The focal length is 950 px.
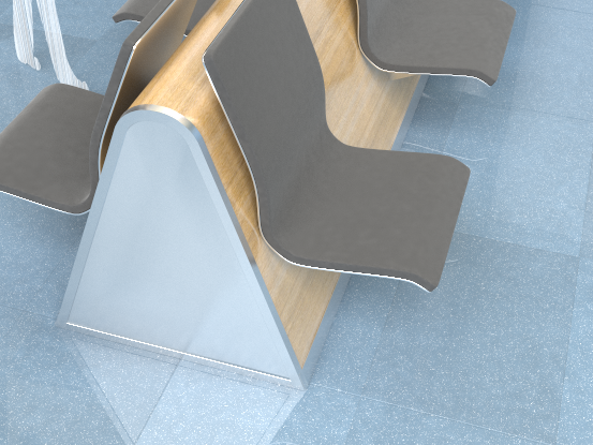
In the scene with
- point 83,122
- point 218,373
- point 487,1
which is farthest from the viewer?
point 487,1

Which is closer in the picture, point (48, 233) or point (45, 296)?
point (45, 296)

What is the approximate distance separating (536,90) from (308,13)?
131 cm

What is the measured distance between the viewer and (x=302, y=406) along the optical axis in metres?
2.44

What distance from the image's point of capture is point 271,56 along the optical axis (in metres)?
2.28

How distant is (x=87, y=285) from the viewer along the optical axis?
8.15 ft

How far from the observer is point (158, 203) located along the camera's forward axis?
223 cm

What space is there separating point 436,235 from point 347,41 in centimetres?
85

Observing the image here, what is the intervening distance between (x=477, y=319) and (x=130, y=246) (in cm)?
101

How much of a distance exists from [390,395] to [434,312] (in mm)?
341

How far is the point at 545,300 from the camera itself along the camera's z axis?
276 cm

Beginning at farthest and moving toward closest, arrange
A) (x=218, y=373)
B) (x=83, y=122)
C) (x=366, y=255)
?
(x=83, y=122) > (x=218, y=373) > (x=366, y=255)

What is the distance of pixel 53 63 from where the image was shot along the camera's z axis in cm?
352

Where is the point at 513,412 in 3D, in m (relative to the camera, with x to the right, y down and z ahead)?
(0.55, 0.48, 2.44)

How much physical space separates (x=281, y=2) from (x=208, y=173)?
0.52m

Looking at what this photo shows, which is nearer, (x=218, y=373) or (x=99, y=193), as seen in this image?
(x=99, y=193)

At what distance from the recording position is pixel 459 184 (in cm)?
253

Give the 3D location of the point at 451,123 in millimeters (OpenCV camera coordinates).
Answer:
(558, -354, 3455)

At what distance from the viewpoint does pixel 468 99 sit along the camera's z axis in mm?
3583

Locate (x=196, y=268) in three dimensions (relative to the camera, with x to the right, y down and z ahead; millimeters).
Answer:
(-245, 113, 2324)

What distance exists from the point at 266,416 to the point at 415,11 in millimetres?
1580

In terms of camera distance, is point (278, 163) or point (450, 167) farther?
point (450, 167)

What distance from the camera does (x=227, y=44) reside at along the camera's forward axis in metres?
2.10
